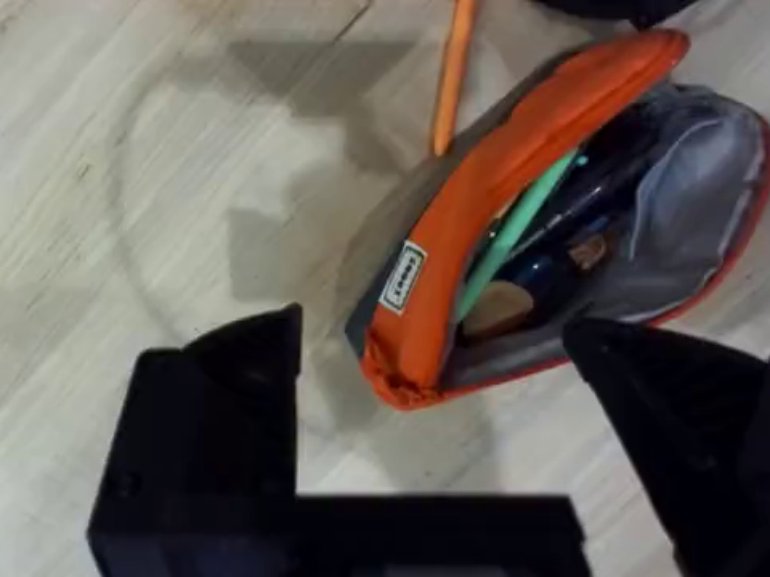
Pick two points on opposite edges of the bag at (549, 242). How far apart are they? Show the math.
Actual size ≈ 22.2 cm
Endpoints: (375, 391), (722, 96)
Size in the image = √((722 - 375)² + (391 - 96)²) = 455 px
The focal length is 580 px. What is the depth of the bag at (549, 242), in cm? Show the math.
Distance from the camera = focal length · actual size / size in the image = 580 · 22.2 / 455 = 28.3 cm
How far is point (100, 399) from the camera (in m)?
0.371
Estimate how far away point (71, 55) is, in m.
0.328
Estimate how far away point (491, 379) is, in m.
0.277
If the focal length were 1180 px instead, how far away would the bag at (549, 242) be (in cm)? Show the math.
Distance from the camera = focal length · actual size / size in the image = 1180 · 22.2 / 455 = 57.6 cm
